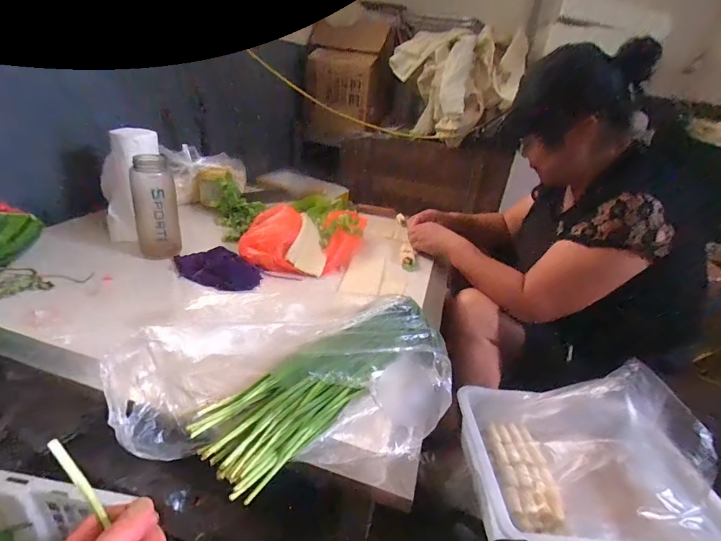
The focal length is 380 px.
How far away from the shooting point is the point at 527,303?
74.8 cm

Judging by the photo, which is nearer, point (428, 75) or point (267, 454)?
point (267, 454)

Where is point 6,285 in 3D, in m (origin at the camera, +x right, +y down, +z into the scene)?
(-0.551, 0.023, 0.586)

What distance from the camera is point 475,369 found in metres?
0.787

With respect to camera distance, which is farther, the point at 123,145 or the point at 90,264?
the point at 123,145

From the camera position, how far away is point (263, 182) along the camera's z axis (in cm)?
146.4

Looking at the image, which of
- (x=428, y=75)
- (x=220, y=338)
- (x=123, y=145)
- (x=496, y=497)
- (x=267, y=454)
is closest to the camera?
(x=267, y=454)

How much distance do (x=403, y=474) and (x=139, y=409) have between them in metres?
0.290

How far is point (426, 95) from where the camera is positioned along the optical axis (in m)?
1.491

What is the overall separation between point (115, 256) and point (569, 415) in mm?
853

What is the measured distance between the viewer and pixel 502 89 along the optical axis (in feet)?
4.526

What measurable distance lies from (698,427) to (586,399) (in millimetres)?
138

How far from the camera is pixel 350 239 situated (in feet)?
2.632

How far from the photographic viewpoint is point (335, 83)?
156.7 centimetres

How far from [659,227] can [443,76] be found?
1.086 m

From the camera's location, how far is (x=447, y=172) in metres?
1.509

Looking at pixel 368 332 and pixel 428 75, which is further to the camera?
pixel 428 75

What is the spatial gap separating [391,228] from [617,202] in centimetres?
51.6

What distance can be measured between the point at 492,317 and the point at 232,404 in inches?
20.71

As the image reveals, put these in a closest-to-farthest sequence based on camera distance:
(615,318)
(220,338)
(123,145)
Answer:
(220,338) < (615,318) < (123,145)

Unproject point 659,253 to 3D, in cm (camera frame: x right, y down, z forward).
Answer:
(46.4, -2.7, 58.2)

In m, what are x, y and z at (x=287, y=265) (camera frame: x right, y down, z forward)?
(-0.141, -0.010, 0.725)

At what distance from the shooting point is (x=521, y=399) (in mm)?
686
